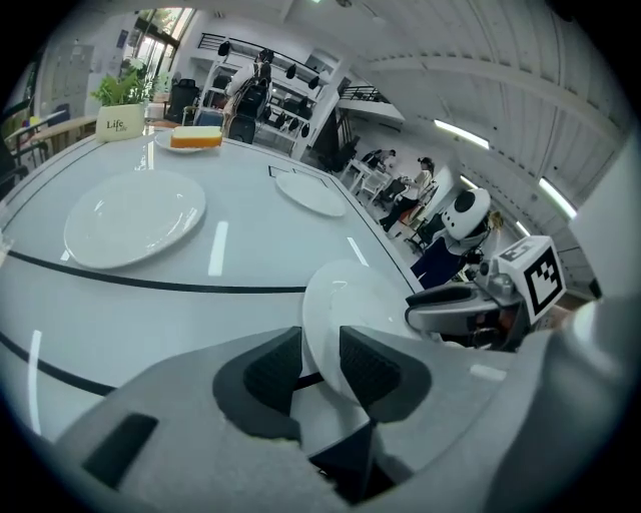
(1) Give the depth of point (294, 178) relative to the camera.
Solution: About 30.6 cm from the camera.
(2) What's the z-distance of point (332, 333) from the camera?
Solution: Its depth is about 11.6 cm.
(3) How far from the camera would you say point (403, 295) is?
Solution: It's 21.7 cm away.
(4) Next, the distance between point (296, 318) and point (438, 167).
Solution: Looks like 563.2 cm.
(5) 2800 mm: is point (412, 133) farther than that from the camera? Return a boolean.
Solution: true
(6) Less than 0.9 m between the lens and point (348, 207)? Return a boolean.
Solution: true
